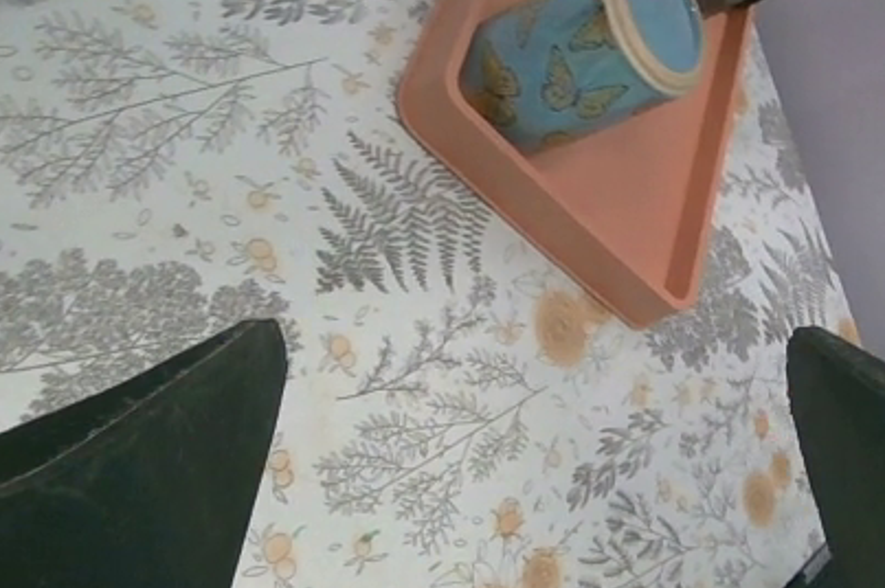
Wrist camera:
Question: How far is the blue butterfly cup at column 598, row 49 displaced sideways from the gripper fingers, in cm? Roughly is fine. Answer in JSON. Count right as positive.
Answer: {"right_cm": 3}

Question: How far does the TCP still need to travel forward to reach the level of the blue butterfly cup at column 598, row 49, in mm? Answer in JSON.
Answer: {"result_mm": 258}

